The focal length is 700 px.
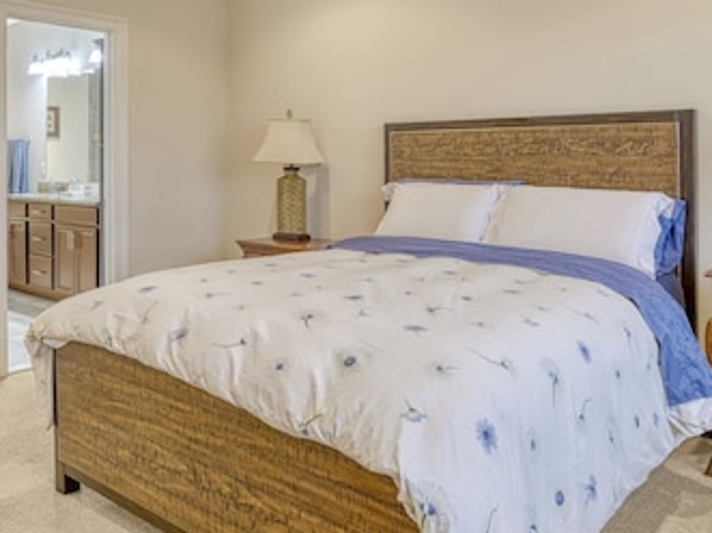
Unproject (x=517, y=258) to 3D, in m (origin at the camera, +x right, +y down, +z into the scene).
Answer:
(0.61, -0.04, 2.80)

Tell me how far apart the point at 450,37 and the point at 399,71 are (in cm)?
36

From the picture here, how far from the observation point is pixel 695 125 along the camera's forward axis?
10.3 ft

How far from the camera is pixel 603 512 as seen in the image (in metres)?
1.91

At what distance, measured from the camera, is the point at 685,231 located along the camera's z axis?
3157 mm

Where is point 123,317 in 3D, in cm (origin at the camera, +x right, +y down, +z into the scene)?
(-70, 15, 206)

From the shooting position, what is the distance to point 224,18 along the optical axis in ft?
15.5

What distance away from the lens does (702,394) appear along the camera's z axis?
245cm

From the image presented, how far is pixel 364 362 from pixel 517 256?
4.64ft

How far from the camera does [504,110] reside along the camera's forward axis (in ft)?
11.9

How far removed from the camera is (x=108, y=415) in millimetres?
2188

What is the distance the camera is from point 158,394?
6.67 feet

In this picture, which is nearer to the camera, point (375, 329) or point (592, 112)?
point (375, 329)

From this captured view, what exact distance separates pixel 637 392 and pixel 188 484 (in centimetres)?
132

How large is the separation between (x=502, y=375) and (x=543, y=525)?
12.9 inches

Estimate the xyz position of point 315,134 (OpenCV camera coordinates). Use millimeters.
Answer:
(-265, -836, 4378)

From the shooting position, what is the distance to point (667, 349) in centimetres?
243

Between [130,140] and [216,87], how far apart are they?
82 centimetres

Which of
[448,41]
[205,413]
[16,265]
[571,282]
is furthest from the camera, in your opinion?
[16,265]

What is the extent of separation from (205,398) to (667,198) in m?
2.10

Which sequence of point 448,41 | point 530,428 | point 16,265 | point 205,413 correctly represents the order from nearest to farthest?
point 530,428 → point 205,413 → point 448,41 → point 16,265

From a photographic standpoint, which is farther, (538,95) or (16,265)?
(16,265)

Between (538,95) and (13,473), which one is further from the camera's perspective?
(538,95)
